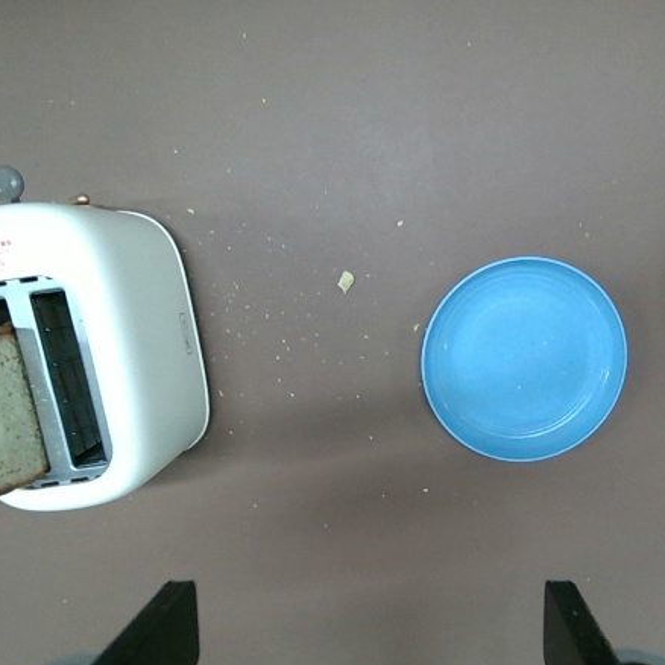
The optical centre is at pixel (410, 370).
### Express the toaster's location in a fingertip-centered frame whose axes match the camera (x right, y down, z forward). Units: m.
(-0.212, -0.125, 0.238)

